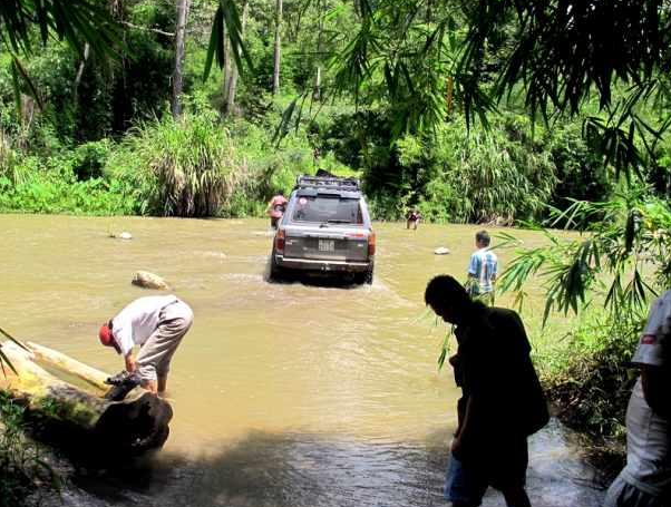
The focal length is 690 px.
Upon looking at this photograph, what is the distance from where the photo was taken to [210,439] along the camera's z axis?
5.64 meters

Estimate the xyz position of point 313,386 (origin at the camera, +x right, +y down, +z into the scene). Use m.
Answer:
(-0.23, 1.40, 7.22)

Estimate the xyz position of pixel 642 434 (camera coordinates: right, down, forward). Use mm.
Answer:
(1126, 663, 2567)

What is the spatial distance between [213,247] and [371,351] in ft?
28.0

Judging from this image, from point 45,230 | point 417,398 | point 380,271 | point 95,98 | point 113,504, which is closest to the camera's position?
point 113,504

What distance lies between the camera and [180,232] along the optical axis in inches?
745

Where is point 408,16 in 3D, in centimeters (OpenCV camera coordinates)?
(42, -138, 401)

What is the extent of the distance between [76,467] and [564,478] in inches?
139

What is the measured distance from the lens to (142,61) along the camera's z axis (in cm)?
2905

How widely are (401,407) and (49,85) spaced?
24.9 meters

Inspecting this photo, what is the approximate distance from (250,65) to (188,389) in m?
4.79

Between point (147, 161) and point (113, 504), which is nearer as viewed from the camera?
point (113, 504)

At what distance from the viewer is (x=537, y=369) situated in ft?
21.8

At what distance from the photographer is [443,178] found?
83.0ft

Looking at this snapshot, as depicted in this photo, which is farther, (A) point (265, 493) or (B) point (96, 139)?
(B) point (96, 139)

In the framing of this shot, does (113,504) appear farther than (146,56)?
No

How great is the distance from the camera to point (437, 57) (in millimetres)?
4033

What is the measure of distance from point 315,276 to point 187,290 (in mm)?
2367

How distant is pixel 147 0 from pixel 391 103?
26.0 m

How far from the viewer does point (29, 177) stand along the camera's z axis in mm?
22848

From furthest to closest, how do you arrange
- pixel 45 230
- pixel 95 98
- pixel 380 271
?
pixel 95 98 → pixel 45 230 → pixel 380 271

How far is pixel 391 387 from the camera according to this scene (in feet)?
23.8

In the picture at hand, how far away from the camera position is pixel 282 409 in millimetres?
6485
